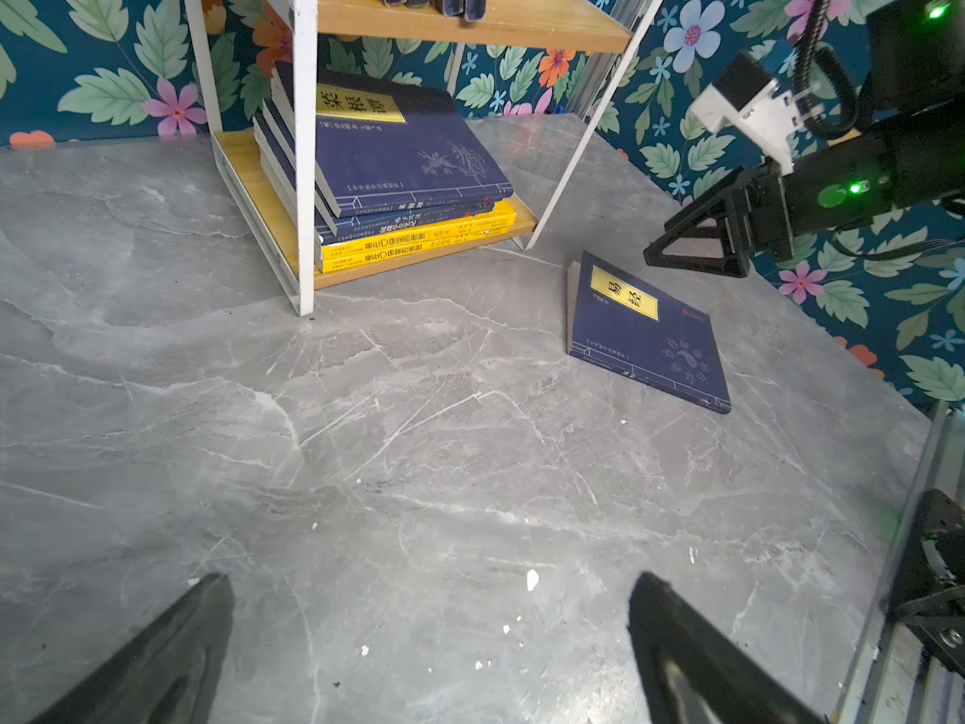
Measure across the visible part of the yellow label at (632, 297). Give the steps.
Real size ≈ 9.1 cm
Edges: (592, 276), (657, 311)
Size in the image = √((657 − 592)² + (311 − 276)²) = 74 px
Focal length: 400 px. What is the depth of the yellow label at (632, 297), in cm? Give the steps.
Depth = focal length × real size ÷ size in the image = 400 × 9.1 ÷ 74 = 49.2 cm
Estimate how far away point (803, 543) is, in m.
0.366
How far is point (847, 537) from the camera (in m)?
0.384
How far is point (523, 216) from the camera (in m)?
0.468
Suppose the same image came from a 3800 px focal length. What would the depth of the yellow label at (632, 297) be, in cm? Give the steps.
Depth = focal length × real size ÷ size in the image = 3800 × 9.1 ÷ 74 = 467.3 cm
